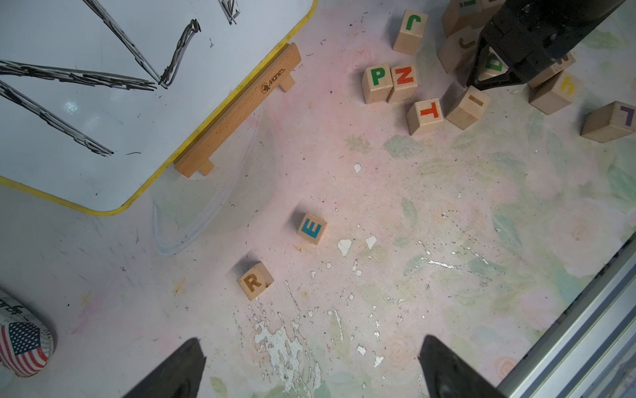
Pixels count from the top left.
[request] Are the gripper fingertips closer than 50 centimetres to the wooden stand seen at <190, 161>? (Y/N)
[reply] Y.
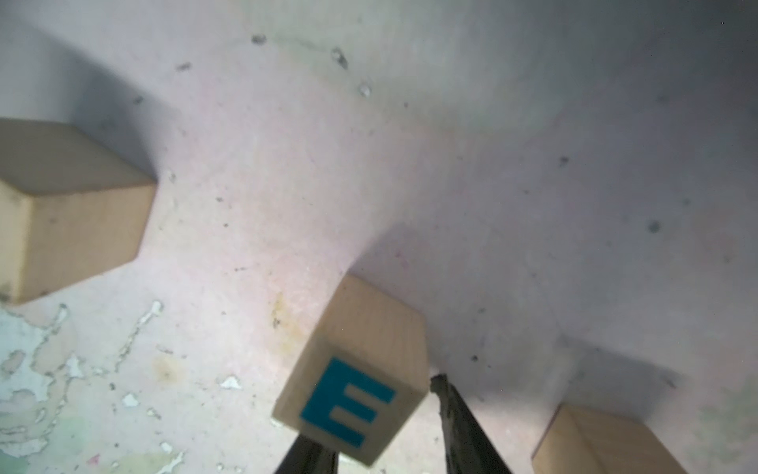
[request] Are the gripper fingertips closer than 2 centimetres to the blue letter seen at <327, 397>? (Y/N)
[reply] N.
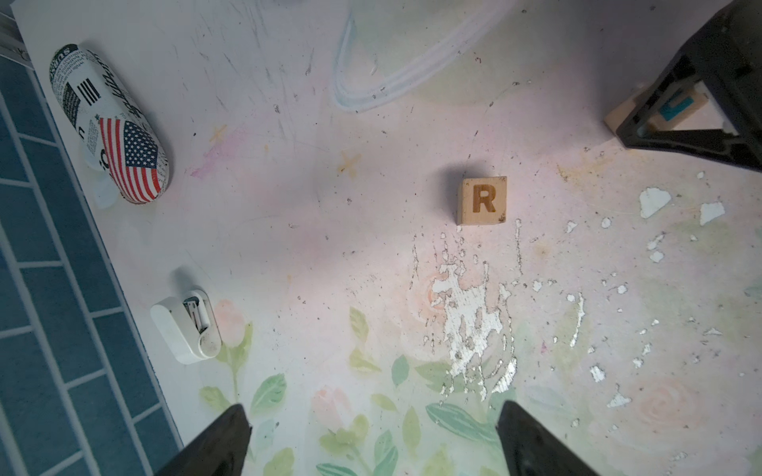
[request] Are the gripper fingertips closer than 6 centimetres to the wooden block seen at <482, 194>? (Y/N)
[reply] N.
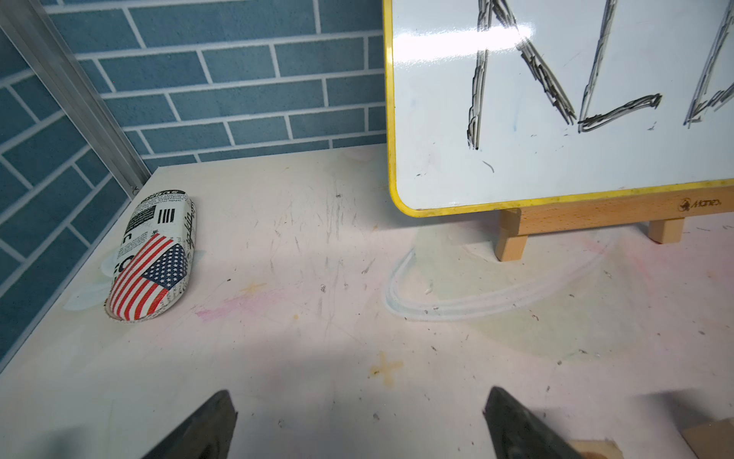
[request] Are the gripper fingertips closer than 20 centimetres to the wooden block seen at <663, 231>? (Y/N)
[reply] N.
